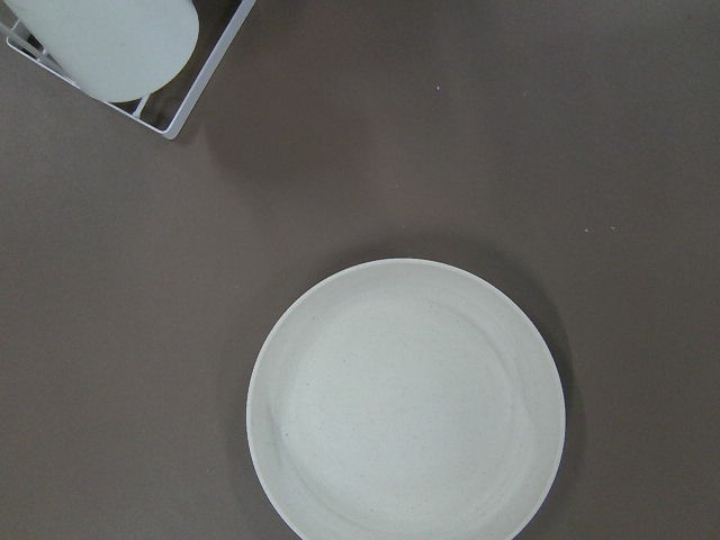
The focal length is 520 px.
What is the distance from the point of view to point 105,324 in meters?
0.366

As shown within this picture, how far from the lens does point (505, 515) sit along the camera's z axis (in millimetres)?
340

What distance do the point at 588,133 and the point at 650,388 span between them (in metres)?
0.180

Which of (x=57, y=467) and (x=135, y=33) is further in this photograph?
(x=57, y=467)

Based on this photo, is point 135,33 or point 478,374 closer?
point 135,33

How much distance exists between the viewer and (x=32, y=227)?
1.219 feet

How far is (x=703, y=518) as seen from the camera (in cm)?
34.9

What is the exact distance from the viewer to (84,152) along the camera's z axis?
1.226 feet

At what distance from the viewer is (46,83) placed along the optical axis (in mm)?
378

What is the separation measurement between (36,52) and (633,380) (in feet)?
1.510

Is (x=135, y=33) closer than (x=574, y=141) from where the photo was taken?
Yes

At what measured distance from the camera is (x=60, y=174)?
373mm

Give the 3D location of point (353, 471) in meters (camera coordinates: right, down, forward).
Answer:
(-0.005, 0.134, 0.353)

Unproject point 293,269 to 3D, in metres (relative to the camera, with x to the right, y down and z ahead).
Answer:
(-0.047, -0.003, 0.366)

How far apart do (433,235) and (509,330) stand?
8.1 centimetres

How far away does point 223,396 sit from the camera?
36.2cm

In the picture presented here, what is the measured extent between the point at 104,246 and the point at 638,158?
1.244 feet

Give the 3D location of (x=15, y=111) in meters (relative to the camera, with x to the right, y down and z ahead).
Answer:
(-0.250, -0.117, 0.377)

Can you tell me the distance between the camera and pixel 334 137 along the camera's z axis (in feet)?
1.212

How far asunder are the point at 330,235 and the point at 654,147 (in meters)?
0.234

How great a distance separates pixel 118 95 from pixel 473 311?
247 millimetres
